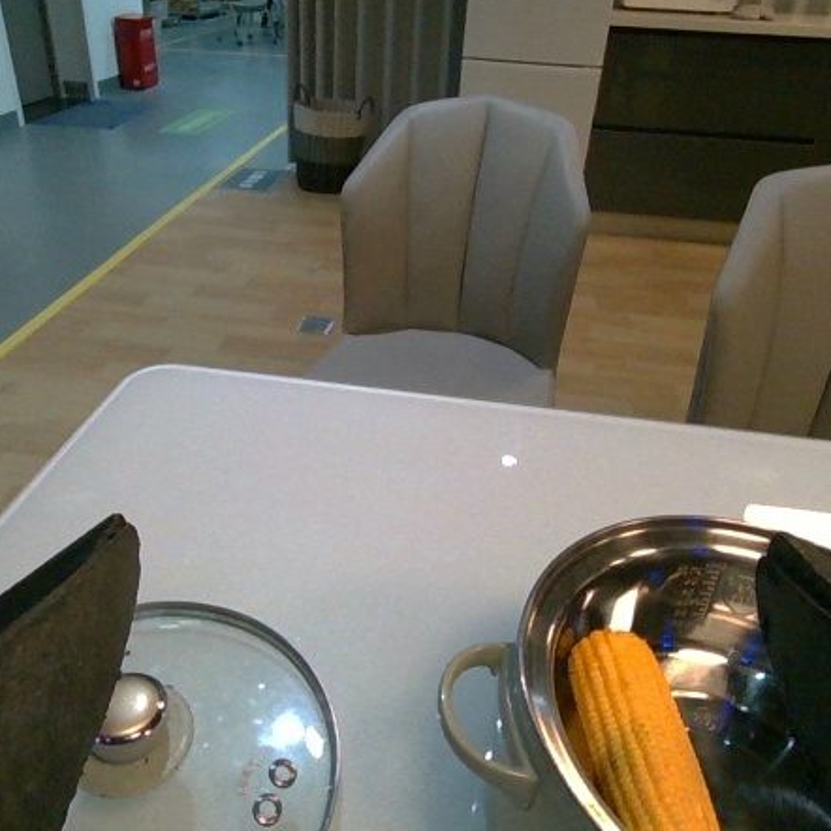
What's the approach-axis offset to the pot at (660, 578) from the fingertips? Use a full sentence.

The forward distance from the fingertips along the tool axis to the pot at (660, 578) is 9.4 in.

To get the tool pointing straight at the pot at (660, 578), which way do I go and by how much? Use a full sentence.

The planar move that aligns the end effector with the pot at (660, 578) is 6.1 in right and 9.4 in down.

How far should the hand move laterally to line up with the corn? Use a full sentence.

The horizontal offset in the image from the tool tip to the corn is 4.4 in right.

